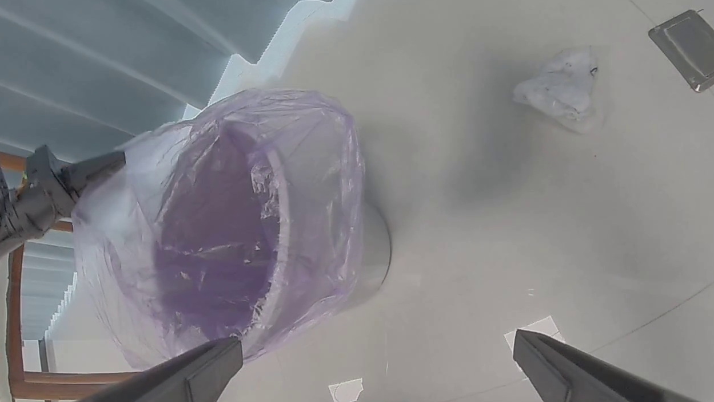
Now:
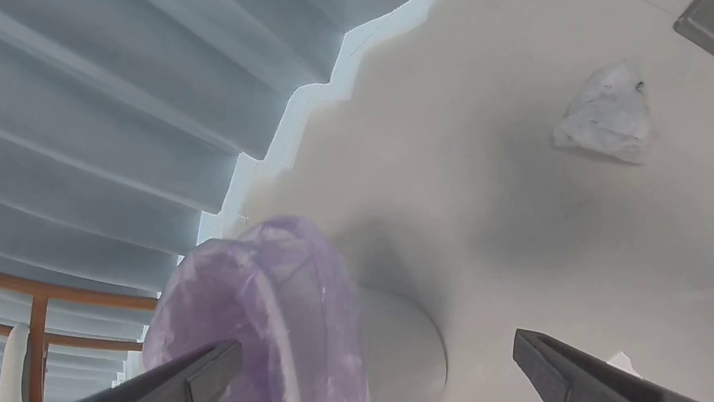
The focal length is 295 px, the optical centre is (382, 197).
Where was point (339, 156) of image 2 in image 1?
[329, 72]
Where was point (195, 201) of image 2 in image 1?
[183, 95]
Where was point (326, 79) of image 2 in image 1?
out of view
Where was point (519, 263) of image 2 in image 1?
[463, 187]
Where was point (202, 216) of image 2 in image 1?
[187, 109]
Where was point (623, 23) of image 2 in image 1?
[605, 15]
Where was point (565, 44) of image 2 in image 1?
[548, 19]
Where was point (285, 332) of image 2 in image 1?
[285, 186]
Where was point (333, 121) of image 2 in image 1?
[328, 39]
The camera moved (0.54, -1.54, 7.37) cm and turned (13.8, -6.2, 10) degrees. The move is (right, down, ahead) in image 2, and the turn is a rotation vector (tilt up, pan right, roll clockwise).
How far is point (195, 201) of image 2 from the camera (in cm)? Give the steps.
In image 1: (183, 95)
Lens distortion: too large to triangulate
Depth ≈ 61.2 cm
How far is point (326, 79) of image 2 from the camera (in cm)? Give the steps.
In image 1: out of view, so can't triangulate
Depth ≈ 57.0 cm
